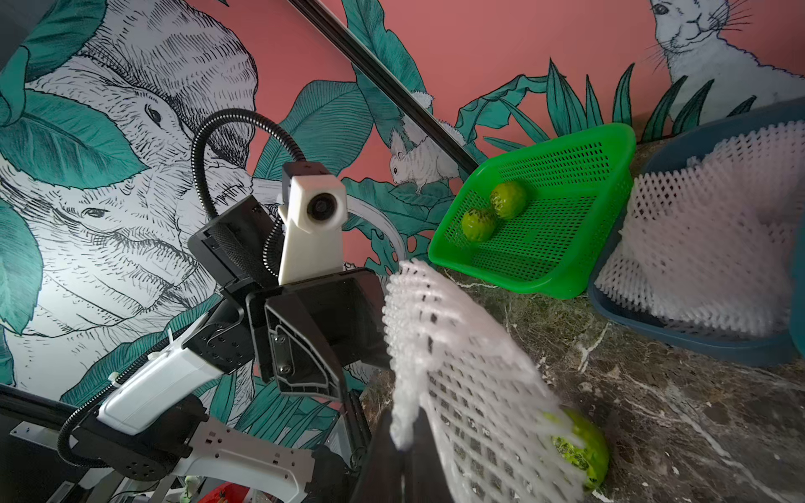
Query: How far does the hand have to reach forward to get level with the green basket at (566, 278)? Use metres.
Result: 0.262 metres
Query: Estimate the distance from the fingertips to the dark blue tub at (679, 335). Use metres.
Result: 0.295 metres
Query: Relative to my fingertips, how far to the side is the green basket at (566, 278)? Use metres.
Result: 0.219 metres to the right
